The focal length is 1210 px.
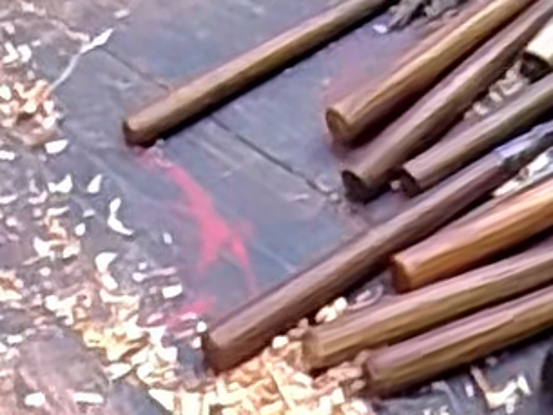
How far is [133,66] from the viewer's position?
0.598 m

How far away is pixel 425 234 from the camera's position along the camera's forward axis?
1.687 ft

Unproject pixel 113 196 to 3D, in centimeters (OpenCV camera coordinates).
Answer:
(-7.3, -0.5, 55.0)

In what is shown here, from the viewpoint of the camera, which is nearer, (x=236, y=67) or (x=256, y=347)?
(x=256, y=347)

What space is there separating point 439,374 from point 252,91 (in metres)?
0.175

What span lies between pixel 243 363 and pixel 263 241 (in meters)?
0.063

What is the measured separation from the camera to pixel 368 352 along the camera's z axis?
1.587 feet

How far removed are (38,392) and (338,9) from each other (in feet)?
0.804

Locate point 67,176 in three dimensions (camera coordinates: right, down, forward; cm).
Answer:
(-9.5, -1.4, 55.8)

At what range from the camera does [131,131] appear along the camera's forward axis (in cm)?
55.9

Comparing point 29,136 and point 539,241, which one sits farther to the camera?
point 29,136

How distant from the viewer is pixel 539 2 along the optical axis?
1.942 feet

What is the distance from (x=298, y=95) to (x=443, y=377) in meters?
0.163

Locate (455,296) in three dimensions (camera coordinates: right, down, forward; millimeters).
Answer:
(74, 37, 495)

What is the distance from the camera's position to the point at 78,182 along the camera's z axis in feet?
1.820

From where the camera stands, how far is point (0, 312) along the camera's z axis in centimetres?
51.2

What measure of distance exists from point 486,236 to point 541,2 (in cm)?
14.5

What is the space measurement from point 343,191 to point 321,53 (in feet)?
0.273

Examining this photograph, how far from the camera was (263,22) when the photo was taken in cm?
60.6

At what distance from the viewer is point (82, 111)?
22.87 inches
